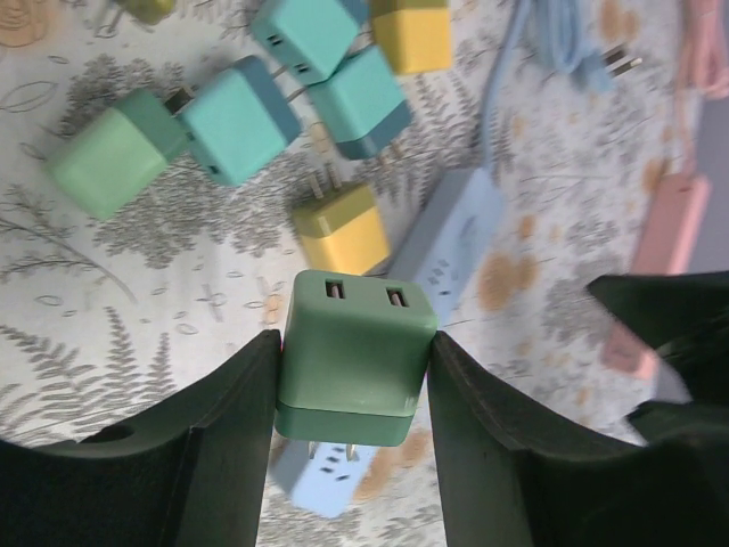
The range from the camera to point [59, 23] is 0.188 meters.
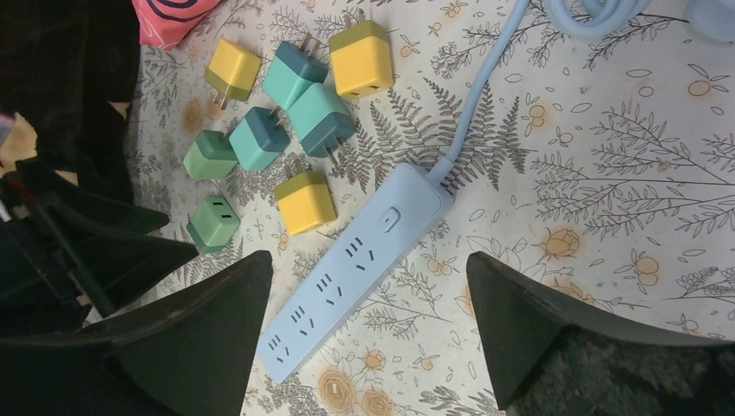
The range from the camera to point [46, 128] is 0.395 meters.
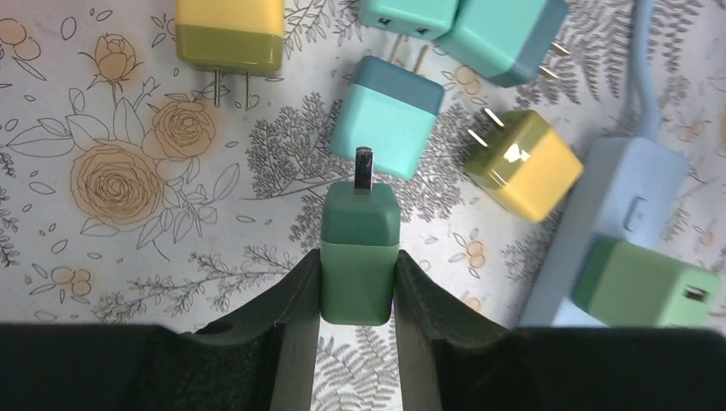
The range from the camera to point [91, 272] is 0.176 meters.
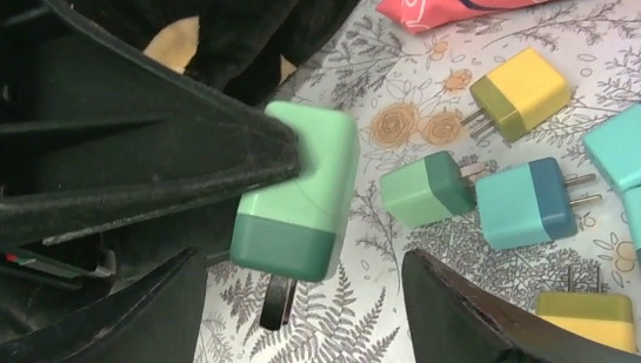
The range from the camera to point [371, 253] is 0.346 meters.
